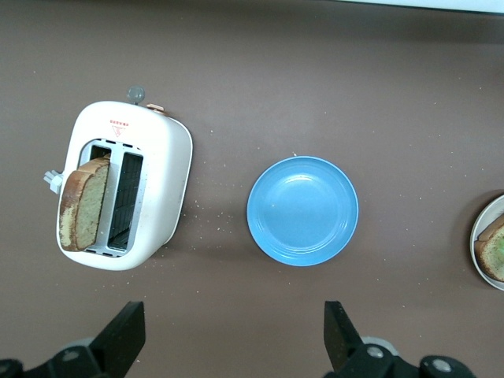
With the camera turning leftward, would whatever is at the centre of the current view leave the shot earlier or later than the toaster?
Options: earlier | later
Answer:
earlier
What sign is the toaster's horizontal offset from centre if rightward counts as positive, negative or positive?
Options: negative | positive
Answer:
negative
